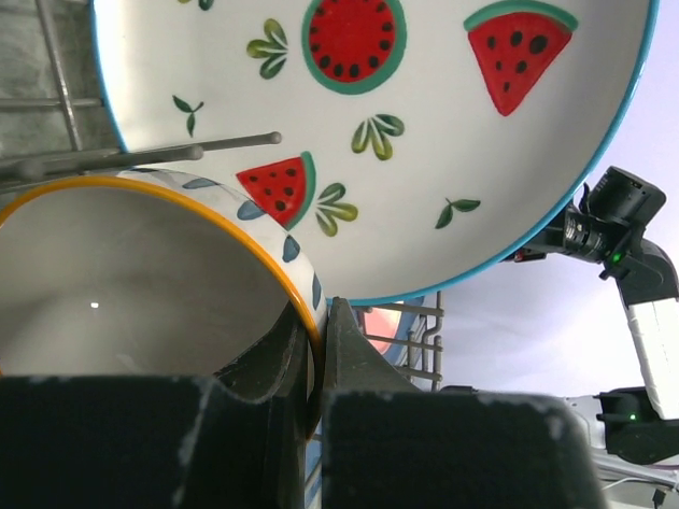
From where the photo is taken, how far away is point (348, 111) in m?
0.171

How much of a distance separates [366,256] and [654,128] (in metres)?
0.800

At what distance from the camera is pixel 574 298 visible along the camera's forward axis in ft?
2.858

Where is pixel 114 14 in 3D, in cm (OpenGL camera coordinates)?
(-9.4, 10.0, -17.4)

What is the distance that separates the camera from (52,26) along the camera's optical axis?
0.193 m

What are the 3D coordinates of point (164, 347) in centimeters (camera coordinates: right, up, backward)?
(-6.7, -3.6, -16.1)

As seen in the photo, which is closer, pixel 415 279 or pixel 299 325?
pixel 299 325

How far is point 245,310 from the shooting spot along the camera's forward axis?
0.502 feet

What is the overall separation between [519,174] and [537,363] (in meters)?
0.925

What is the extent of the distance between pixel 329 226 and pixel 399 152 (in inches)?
1.70

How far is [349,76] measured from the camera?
167 millimetres

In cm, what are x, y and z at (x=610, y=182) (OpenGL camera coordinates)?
(32.8, 8.7, -50.5)

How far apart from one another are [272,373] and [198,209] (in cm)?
5.0

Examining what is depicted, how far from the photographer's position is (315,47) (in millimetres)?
167

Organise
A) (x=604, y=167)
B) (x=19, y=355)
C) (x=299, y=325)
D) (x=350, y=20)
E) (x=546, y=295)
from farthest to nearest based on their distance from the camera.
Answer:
(x=546, y=295), (x=604, y=167), (x=350, y=20), (x=19, y=355), (x=299, y=325)

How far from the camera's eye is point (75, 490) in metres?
0.029

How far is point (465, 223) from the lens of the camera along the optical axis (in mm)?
166

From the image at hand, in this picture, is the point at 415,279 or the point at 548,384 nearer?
the point at 415,279

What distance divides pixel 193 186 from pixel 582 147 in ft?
0.417

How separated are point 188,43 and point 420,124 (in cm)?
10.5

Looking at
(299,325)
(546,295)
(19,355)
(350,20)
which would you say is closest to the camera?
(299,325)

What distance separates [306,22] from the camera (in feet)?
0.543

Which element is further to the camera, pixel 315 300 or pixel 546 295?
pixel 546 295
